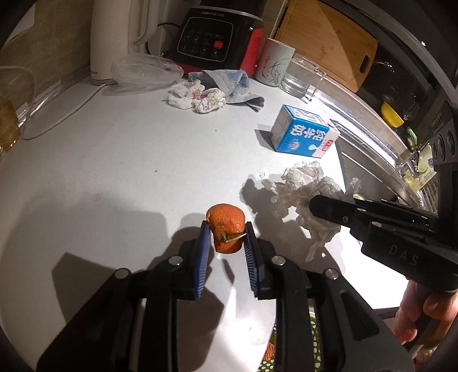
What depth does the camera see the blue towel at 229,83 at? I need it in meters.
0.300 m.
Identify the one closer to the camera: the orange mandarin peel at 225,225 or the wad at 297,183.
The orange mandarin peel.
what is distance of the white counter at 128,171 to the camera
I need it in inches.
7.2 in.
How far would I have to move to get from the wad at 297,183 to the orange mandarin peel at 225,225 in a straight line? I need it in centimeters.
8.5 cm.
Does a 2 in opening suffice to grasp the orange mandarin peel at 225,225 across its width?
Yes.
